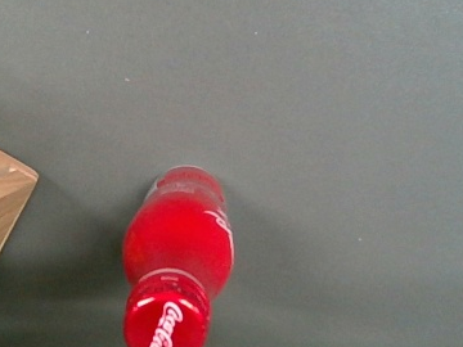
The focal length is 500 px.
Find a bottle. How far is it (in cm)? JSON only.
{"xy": [179, 248], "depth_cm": 20.4}
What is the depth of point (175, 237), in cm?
21.1
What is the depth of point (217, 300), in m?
0.354
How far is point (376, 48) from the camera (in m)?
0.319
